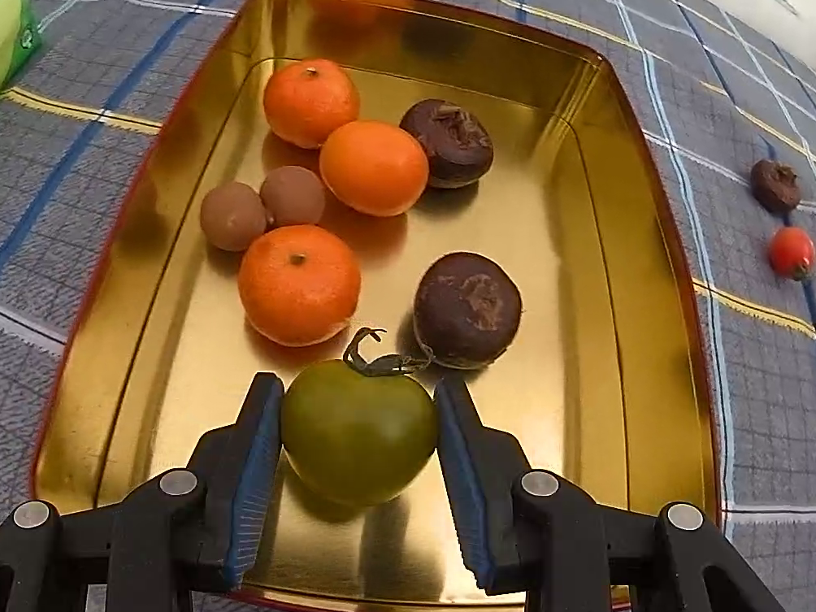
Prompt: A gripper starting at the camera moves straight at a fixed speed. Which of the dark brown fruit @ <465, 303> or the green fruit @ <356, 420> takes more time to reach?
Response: the dark brown fruit

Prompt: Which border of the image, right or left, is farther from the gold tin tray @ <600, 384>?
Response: left

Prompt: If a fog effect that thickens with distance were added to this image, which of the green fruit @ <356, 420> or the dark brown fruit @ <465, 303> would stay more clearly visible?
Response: the green fruit

